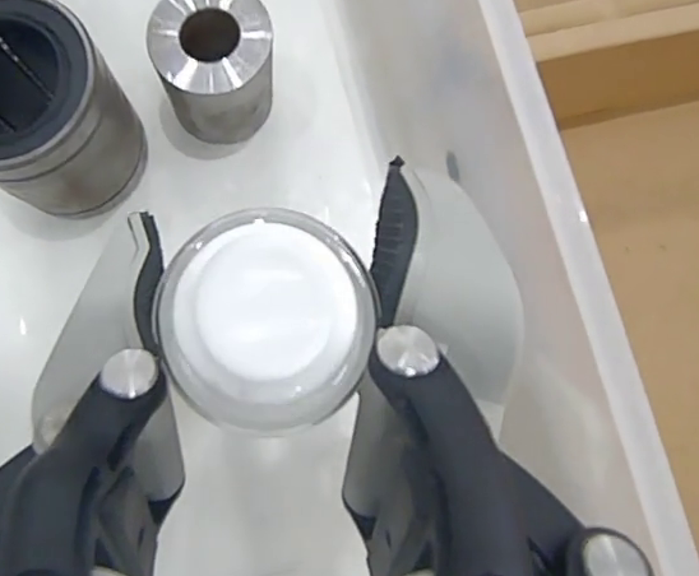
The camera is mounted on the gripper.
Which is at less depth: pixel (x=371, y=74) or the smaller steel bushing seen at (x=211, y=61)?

The smaller steel bushing seen at (x=211, y=61) is the nearer one.

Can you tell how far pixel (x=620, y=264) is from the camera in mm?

I'd say 232 mm.

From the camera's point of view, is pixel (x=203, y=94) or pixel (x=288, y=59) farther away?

Pixel (x=288, y=59), by depth.

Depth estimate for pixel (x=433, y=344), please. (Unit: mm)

95 mm or so.

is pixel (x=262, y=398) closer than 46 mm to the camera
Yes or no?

no

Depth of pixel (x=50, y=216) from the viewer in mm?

Looks like 213 mm.

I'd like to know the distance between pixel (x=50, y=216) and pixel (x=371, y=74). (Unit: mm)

Roughly 131 mm in a straight line.

